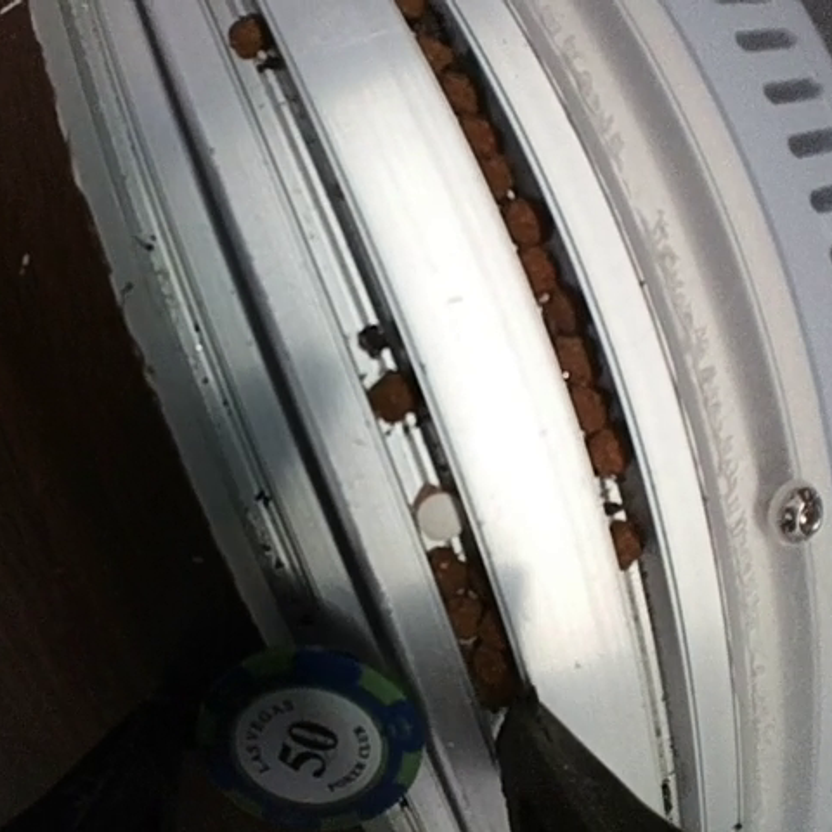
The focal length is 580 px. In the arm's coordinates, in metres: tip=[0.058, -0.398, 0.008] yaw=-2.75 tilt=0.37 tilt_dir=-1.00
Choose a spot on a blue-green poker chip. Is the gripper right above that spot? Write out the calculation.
Blue-green poker chip: at (311, 737)
Going straight down, the gripper lands at: (339, 731)
Offset right in the picture ≈ -0.004 m
Offset up in the picture ≈ 0.004 m
Picture right, in the arm's axes = (cos(yaw), sin(yaw)) = (cos(-2.75), sin(-2.75)) = (-0.924, -0.382)
Picture up, in the arm's axes = (-sin(yaw), cos(yaw)) = (0.382, -0.924)
Move = offset right * picture right + offset up * picture up = -0.004 * (-0.924, -0.382) + 0.004 * (0.382, -0.924) = (0.005, -0.002) m
Goal = tip + move = (0.058, -0.398) + (0.005, -0.002) = (0.063, -0.400) m
Distance to move = sqrt(0.005^2 + (-0.002)^2) = 0.005 m
Lined up (within 0.02 m)? 0.005 < 0.02, so yes
